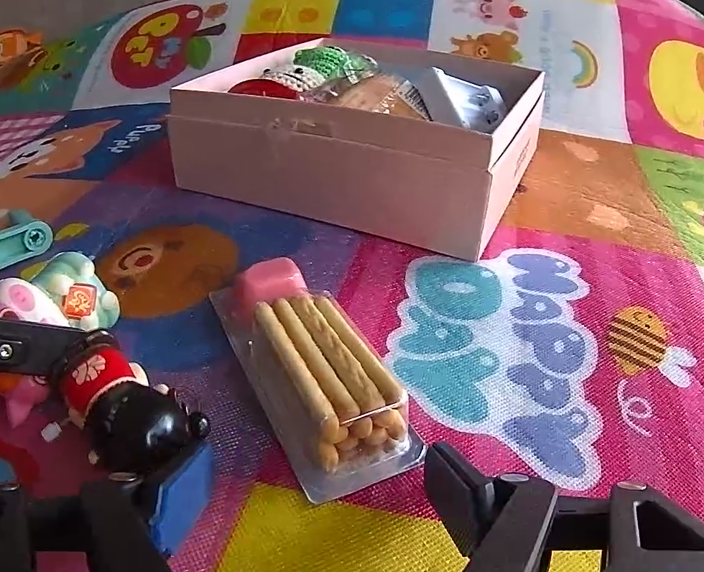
Question: Give the 3D distance separating the point at (88, 381) and the pink cardboard box seen at (353, 163). Tell me briefly.
Answer: Around 16.8 cm, point to point.

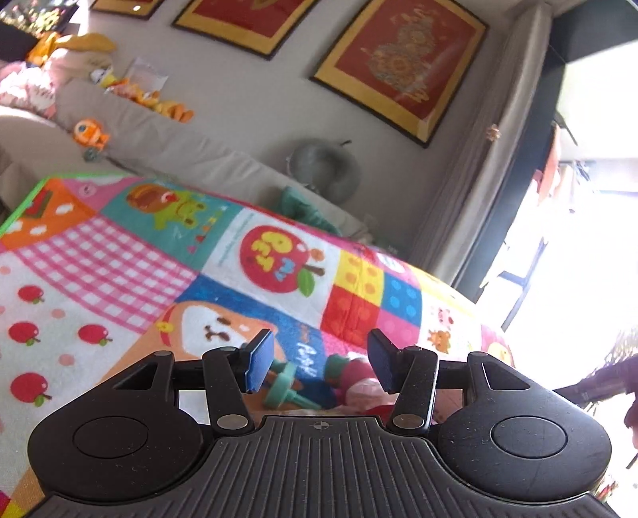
Question: Give the 3D distance separating the point at (332, 155) and the mat seen at (120, 279). Tell me briefly.
Answer: Around 117.6 cm, point to point.

